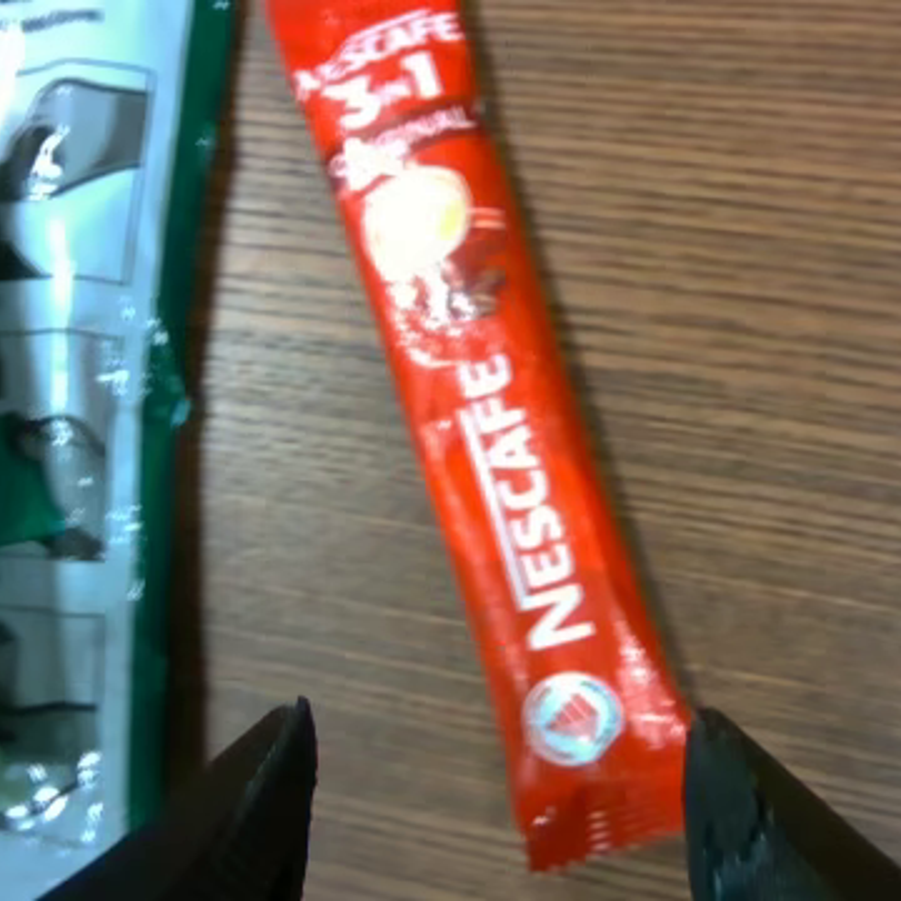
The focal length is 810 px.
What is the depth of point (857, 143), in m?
0.135
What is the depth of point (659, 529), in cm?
13.6
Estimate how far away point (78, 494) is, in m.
0.136
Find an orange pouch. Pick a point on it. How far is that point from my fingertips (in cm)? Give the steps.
Where the fingertips would meet: at (495, 747), depth ≈ 9.5 cm
Orange pouch: at (591, 714), depth ≈ 12.7 cm
Forward = object depth − fingertip depth = 12.7 − 9.5 = 3.2 cm
Right of the fingertips ≈ 1.5 cm
Down from the fingertips ≈ 0.7 cm
Total distance = √(forward² + right² + down²) = √(3.2² + 1.5² + 0.7²) = 3.6 cm
